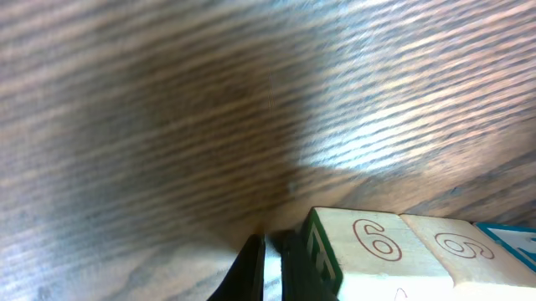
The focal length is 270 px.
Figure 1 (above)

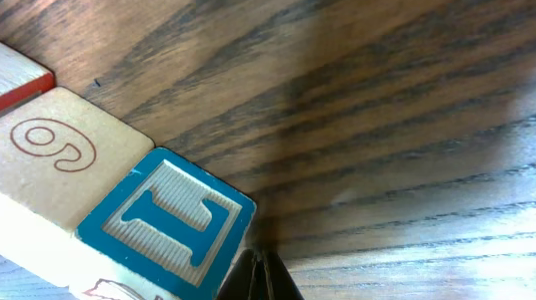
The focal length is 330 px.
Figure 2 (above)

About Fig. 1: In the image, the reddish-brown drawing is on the right.
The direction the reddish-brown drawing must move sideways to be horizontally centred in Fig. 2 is right.
